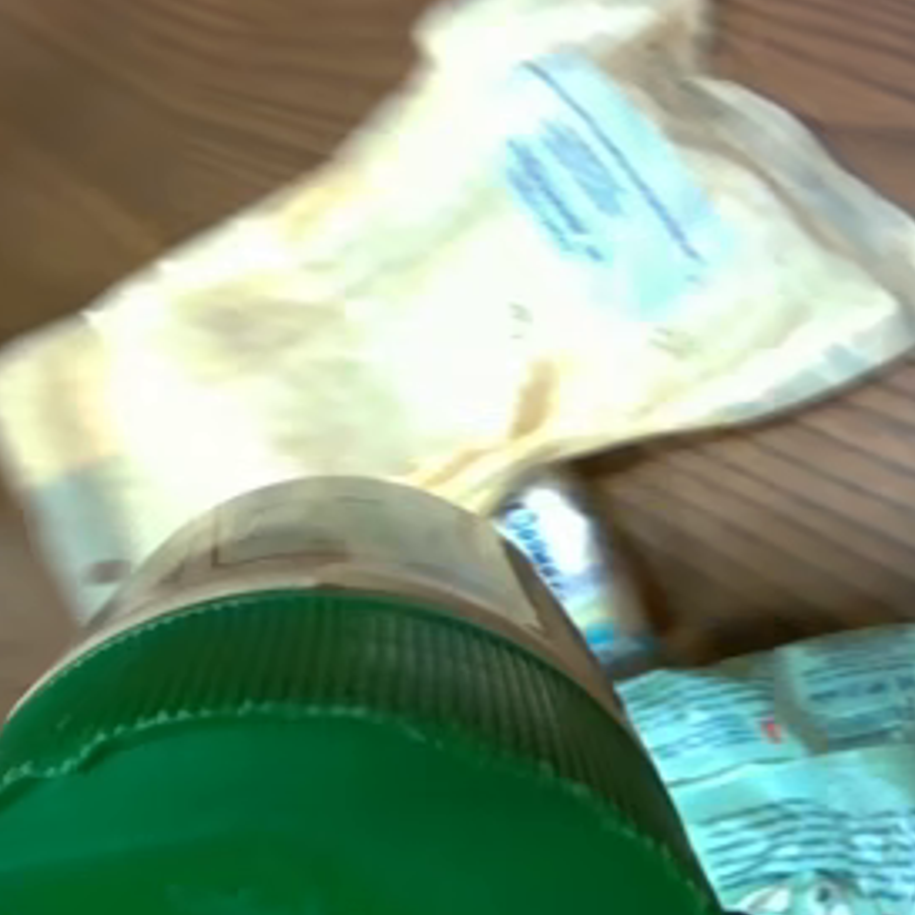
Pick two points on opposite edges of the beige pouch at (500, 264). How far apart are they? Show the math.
Physical span ≈ 21.9 cm
Edges: (29, 510), (784, 117)
Span in the image = √((784 − 29)² + (510 − 117)²) = 851 px
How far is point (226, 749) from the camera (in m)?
0.07
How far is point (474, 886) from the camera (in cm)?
6.7
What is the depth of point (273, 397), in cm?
28.3
